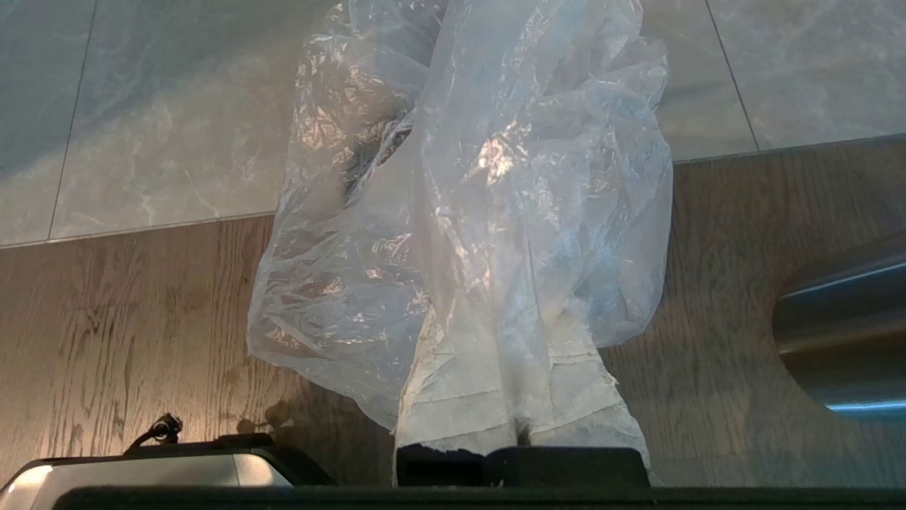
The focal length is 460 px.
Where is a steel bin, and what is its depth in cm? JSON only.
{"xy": [842, 333], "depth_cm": 57.4}
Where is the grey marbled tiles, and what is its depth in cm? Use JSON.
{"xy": [156, 120], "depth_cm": 86.1}
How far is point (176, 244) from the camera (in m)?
0.779
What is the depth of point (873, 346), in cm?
53.8
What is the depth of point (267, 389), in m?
0.696
